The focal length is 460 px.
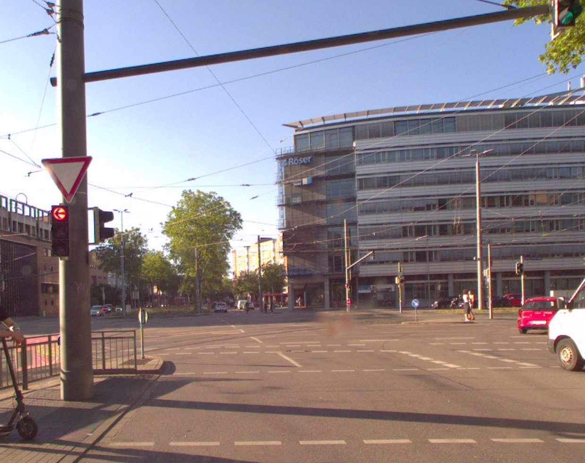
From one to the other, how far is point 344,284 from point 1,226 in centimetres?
5528

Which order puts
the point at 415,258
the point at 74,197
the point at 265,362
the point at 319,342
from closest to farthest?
the point at 74,197, the point at 265,362, the point at 319,342, the point at 415,258

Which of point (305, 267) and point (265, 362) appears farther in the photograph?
point (305, 267)

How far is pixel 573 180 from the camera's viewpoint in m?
64.3

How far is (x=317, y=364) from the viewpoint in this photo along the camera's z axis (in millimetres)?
11054

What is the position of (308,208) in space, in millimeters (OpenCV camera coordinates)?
(1821, -2954, 65592)

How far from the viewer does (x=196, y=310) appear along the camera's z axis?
65003mm

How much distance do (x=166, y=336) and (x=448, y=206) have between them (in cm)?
4981

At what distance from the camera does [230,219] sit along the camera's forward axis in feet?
237

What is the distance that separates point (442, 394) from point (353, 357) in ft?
16.4

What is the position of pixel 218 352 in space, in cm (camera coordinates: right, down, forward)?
(-233, 370, 1379)

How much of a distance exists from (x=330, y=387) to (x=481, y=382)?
279 centimetres

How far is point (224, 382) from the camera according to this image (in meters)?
8.25

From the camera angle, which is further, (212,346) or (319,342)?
(319,342)

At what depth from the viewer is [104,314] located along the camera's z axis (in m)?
57.8

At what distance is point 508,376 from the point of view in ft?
30.8

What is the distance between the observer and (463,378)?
9048 mm

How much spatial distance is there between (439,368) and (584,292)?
312cm

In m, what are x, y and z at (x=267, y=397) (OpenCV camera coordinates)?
(-0.41, 2.59, 7.04)

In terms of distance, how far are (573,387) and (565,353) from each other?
237 centimetres

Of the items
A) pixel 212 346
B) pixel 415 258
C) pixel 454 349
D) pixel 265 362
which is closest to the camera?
pixel 265 362

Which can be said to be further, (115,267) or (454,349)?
(115,267)

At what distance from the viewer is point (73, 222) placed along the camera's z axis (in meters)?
7.21
